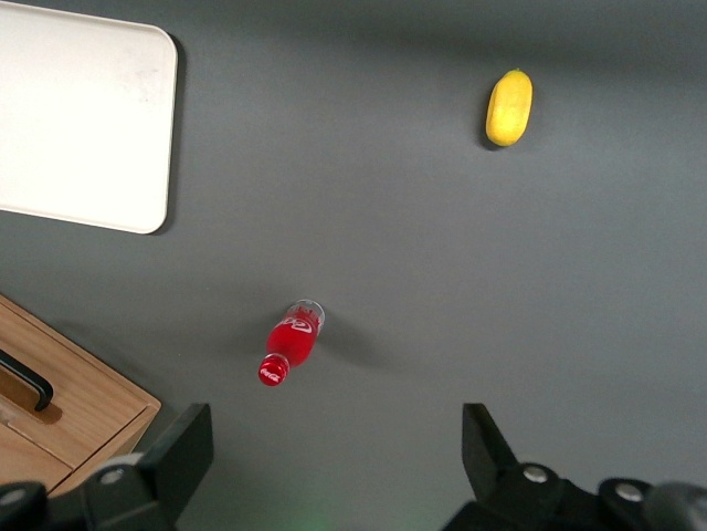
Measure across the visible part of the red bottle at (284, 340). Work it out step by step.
Real size ≈ 5.0 cm
Opposite edges: (270, 333), (309, 352)
Size in the image = √((309 − 270)² + (352 − 333)²) = 43 px
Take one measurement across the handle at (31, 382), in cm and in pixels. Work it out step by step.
Real size ≈ 7.7 cm
Opposite edges: (9, 355), (49, 404)
Size in the image = √((49 − 9)² + (404 − 355)²) = 63 px
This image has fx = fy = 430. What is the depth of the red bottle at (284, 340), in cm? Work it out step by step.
Depth = focal length × real size / size in the image = 430 × 5.0 / 43 = 50.0 cm
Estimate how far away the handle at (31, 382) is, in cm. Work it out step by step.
Depth = focal length × real size / size in the image = 430 × 7.7 / 63 = 52.6 cm
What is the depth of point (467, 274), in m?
0.594
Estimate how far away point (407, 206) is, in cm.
57.9
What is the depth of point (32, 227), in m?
0.609
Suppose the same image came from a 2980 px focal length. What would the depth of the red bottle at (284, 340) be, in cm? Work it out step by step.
Depth = focal length × real size / size in the image = 2980 × 5.0 / 43 = 346.5 cm
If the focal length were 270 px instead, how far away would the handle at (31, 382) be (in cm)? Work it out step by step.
Depth = focal length × real size / size in the image = 270 × 7.7 / 63 = 33.0 cm
